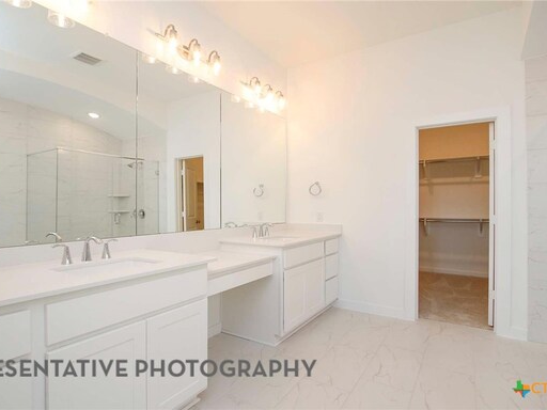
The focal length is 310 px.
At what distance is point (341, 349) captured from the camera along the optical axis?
242cm

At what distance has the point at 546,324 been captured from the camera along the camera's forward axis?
2575mm

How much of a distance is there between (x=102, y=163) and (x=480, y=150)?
4.92m

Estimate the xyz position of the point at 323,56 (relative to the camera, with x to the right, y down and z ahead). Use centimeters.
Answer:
(53, -161, 342)

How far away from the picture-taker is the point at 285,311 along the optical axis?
97.1 inches

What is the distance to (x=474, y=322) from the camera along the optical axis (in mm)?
2994

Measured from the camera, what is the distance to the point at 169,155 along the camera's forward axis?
2325 mm

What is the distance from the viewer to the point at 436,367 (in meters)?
2.18

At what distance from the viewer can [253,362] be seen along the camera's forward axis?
7.24 ft

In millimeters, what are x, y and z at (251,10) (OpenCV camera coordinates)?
(-186, -1607, 2586)

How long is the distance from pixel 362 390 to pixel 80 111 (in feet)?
7.63

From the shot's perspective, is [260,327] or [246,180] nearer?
[260,327]

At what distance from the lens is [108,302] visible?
1.23 m

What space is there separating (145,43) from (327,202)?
7.52 feet

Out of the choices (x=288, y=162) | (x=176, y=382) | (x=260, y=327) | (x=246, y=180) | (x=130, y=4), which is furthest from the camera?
(x=288, y=162)

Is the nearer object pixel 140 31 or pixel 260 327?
pixel 140 31

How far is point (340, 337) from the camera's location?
264cm

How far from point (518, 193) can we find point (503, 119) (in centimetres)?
63

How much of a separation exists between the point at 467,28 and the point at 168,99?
2.66 meters

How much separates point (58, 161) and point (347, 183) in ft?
8.59

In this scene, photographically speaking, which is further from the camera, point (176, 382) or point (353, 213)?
point (353, 213)

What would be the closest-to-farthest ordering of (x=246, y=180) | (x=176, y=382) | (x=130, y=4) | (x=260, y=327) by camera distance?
(x=176, y=382) < (x=130, y=4) < (x=260, y=327) < (x=246, y=180)

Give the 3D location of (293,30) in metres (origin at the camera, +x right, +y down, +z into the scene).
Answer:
(0.18, -1.61, 2.91)
